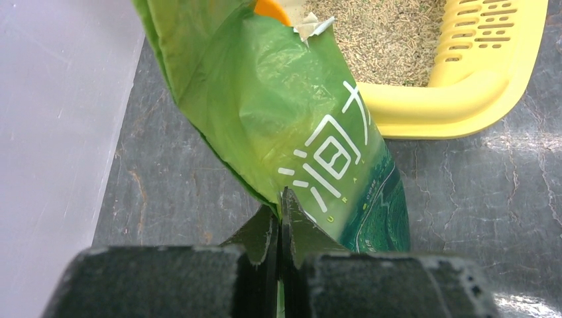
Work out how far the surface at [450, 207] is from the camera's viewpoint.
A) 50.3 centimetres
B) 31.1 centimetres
B) 31.1 centimetres
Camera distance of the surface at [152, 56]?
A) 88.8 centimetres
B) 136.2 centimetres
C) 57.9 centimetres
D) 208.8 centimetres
C) 57.9 centimetres
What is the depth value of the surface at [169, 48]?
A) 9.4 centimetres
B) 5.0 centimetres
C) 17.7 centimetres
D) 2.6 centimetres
A) 9.4 centimetres
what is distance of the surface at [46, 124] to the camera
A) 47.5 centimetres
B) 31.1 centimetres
A) 47.5 centimetres
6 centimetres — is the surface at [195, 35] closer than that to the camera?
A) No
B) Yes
A) No
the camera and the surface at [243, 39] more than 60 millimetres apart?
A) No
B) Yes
B) Yes
